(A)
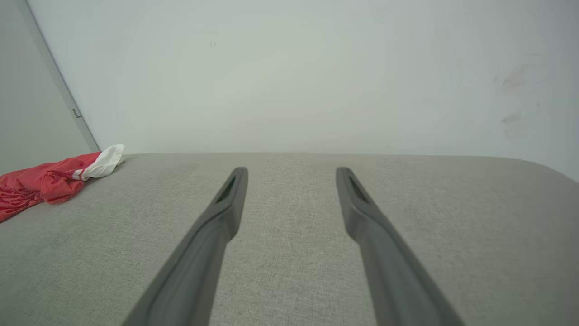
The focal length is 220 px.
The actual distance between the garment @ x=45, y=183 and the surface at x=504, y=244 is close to 0.699 m.
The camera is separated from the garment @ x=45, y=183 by 0.380 m.
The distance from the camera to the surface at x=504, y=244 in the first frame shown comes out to 0.230 m.
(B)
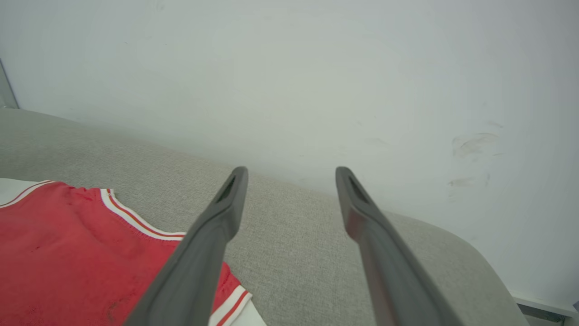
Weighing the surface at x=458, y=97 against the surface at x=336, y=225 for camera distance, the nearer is the surface at x=336, y=225.
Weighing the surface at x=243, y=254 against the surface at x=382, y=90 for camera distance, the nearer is the surface at x=243, y=254.
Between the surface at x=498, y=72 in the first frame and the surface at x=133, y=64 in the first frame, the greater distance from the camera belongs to the surface at x=133, y=64 in the first frame.
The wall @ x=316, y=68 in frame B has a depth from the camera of 0.465 m.
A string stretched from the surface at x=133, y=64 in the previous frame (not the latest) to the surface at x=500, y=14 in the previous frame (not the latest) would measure 0.990 m.
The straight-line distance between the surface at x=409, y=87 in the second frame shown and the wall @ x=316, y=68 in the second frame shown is 0.194 m.
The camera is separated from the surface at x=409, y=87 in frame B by 0.442 m.
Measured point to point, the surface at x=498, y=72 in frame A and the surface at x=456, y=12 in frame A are 0.169 m apart.
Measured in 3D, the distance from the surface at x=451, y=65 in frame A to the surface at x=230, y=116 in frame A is 0.600 m.
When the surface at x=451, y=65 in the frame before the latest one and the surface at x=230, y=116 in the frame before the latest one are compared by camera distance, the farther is the surface at x=230, y=116 in the frame before the latest one.
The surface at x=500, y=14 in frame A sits 0.435 m from the camera.
